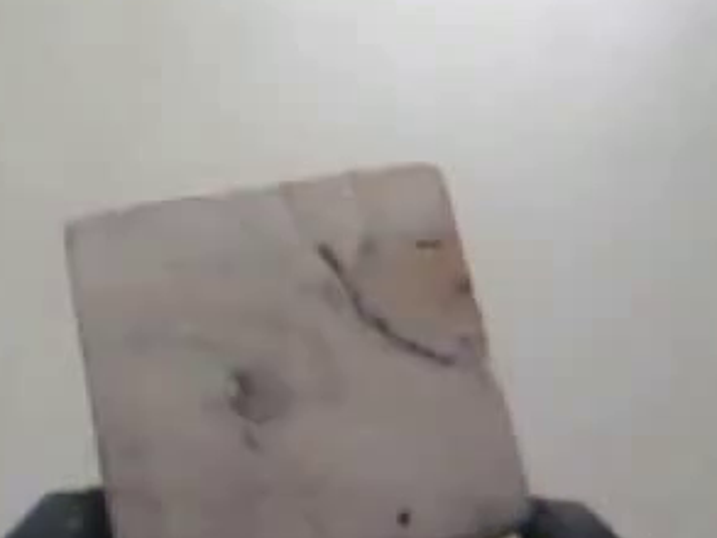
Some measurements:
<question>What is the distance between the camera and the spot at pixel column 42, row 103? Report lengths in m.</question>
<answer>The spot at pixel column 42, row 103 sits about 0.529 m away.</answer>
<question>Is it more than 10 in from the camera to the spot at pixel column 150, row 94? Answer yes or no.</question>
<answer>Yes.</answer>
